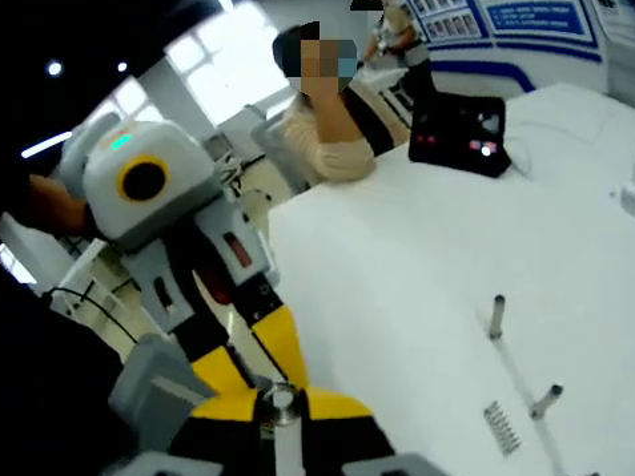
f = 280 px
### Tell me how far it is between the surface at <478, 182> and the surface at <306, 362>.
40.1 cm.

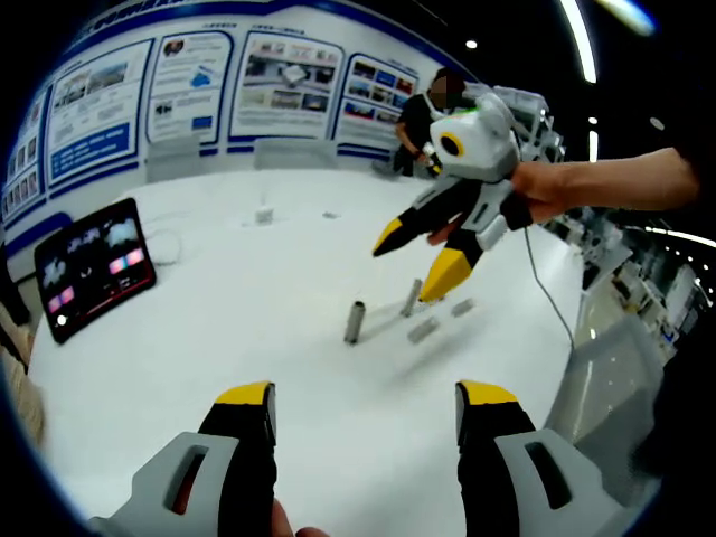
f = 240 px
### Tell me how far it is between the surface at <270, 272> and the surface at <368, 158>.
249.1 cm.

